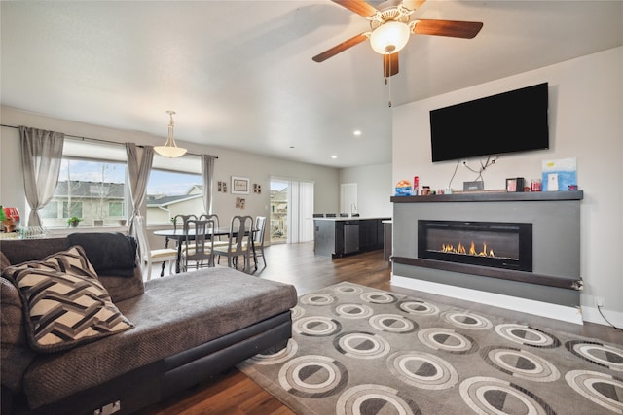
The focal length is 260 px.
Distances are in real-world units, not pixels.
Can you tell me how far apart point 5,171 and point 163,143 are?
235cm

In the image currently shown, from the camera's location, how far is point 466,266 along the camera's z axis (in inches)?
125

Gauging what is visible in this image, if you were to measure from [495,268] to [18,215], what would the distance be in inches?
230

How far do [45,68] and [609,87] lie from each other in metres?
5.72

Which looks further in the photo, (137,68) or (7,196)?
(7,196)

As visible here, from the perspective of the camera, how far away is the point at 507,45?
239cm

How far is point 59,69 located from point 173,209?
363 centimetres

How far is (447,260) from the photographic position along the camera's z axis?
10.9 ft

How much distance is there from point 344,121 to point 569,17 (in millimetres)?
2920

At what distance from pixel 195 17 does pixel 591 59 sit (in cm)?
370

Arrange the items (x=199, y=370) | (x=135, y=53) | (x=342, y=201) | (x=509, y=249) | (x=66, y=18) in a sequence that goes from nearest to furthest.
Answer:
(x=199, y=370), (x=66, y=18), (x=135, y=53), (x=509, y=249), (x=342, y=201)

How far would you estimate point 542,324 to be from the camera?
2.50 m

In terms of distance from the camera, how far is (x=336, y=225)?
576 cm

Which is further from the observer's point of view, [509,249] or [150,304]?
[509,249]

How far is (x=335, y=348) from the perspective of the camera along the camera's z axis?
6.61ft

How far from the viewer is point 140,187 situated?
525 cm

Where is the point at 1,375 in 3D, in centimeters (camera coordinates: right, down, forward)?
(-115, 63, 97)

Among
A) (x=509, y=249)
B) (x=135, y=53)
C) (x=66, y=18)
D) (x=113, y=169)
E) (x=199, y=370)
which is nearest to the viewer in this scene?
(x=199, y=370)

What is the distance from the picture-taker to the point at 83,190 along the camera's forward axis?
4875 millimetres

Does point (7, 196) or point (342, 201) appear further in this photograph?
point (342, 201)

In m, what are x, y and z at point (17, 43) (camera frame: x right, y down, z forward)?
(-2.65, -1.48, 2.35)

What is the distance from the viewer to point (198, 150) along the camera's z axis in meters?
6.27

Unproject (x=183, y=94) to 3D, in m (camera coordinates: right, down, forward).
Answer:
(-1.70, -1.50, 3.47)
